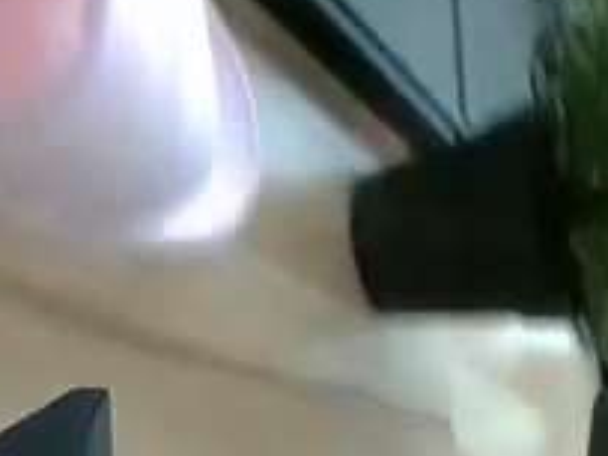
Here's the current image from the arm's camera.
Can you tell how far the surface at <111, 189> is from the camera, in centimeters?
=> Estimated at 20.4 cm.
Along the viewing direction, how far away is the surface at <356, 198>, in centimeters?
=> It's 40.4 cm away.
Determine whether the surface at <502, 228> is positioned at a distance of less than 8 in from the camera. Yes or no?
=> No
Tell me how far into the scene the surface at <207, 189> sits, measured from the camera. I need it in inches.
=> That's 9.6 in.
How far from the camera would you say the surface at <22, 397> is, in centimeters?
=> Close to 22.2 cm.
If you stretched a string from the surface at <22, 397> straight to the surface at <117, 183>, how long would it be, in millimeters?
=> I get 59 mm.
